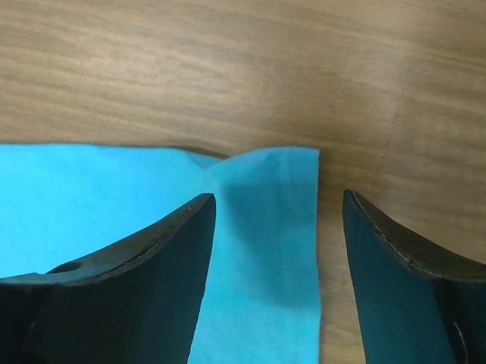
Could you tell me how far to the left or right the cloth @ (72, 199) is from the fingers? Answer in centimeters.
It's 10.8cm to the left.
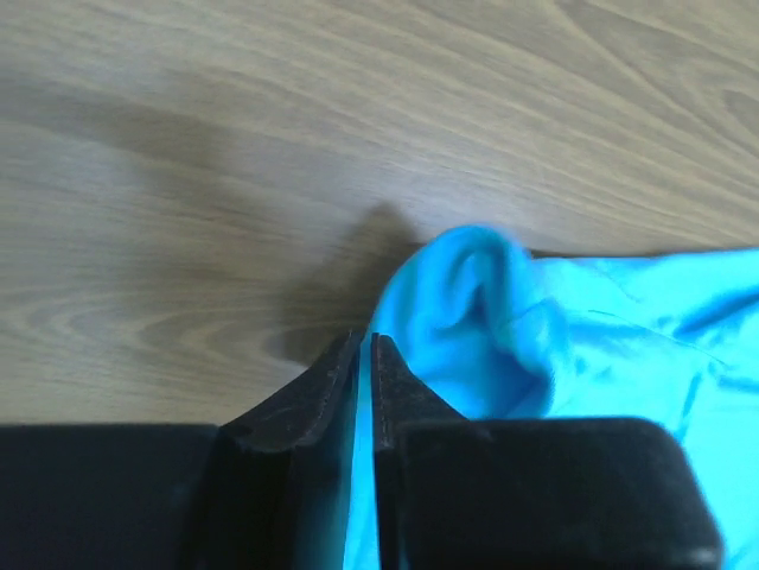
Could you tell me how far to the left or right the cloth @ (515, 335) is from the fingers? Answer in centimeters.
It's 5.6cm to the right.
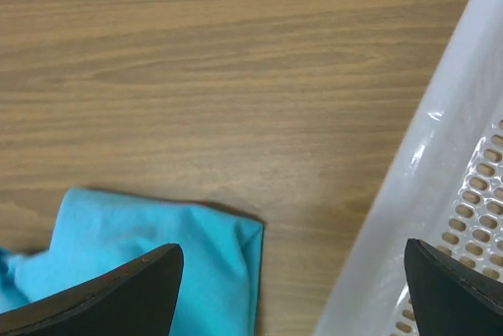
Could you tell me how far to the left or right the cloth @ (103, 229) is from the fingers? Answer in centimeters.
It's 12.9cm to the left.
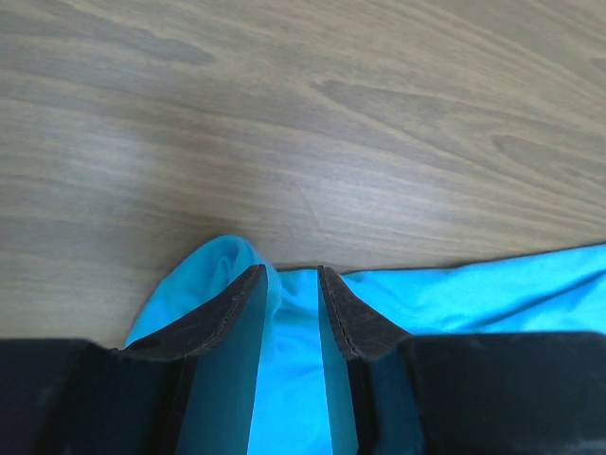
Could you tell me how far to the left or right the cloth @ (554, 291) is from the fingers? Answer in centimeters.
It's 18.9cm to the right.
